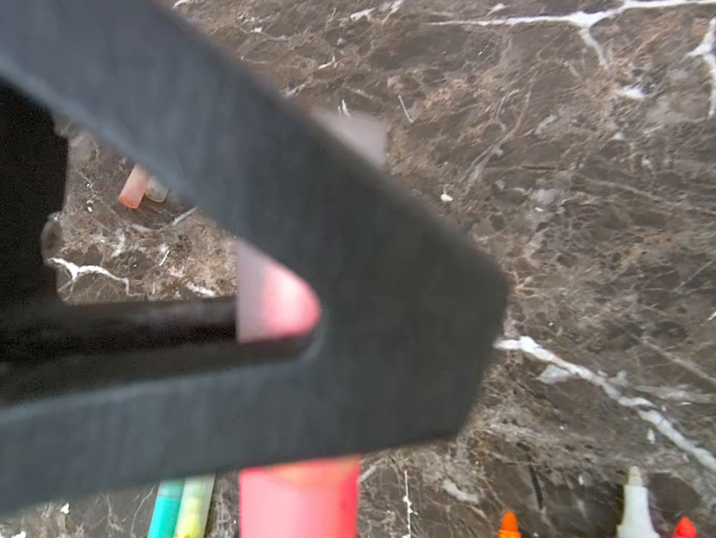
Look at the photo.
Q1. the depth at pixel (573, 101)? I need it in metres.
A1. 0.285 metres.

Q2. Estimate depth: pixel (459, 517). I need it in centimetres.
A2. 18.9 centimetres.

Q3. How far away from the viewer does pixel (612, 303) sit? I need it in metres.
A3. 0.224 metres.

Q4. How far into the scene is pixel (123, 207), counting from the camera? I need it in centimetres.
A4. 32.4 centimetres.

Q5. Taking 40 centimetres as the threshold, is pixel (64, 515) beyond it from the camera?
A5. No.

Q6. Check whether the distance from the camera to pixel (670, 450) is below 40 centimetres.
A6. Yes.

